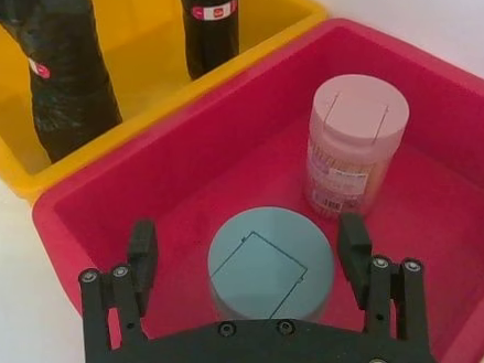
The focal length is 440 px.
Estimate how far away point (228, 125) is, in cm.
27.2
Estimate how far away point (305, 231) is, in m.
0.174
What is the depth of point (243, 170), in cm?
29.8
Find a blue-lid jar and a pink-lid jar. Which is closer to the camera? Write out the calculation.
Blue-lid jar: at (271, 276), depth: about 16.2 cm
Pink-lid jar: at (352, 146), depth: about 21.6 cm
Comparison: 16.2 < 21.6
Answer: blue-lid jar
